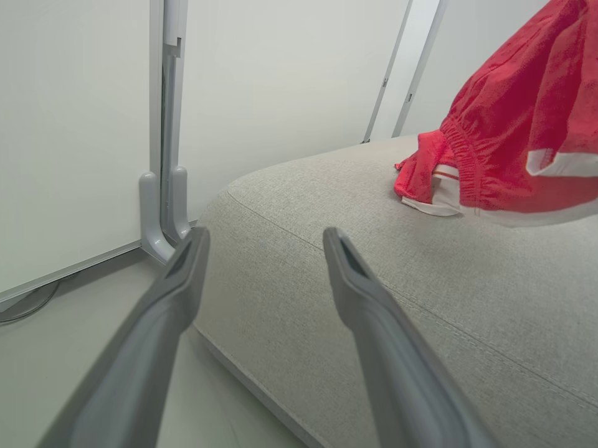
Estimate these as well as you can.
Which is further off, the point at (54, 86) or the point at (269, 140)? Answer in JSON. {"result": "point at (269, 140)"}
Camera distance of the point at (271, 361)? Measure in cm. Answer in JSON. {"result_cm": 36.9}
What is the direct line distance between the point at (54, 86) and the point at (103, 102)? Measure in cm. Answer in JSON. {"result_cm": 7.6}
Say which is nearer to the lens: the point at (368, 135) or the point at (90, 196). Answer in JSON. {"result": "point at (90, 196)"}
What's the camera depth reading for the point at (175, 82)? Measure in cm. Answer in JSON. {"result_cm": 56.2}
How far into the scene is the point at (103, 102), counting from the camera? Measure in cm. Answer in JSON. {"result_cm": 47.4}
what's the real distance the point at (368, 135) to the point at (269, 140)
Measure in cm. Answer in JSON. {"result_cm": 72.4}
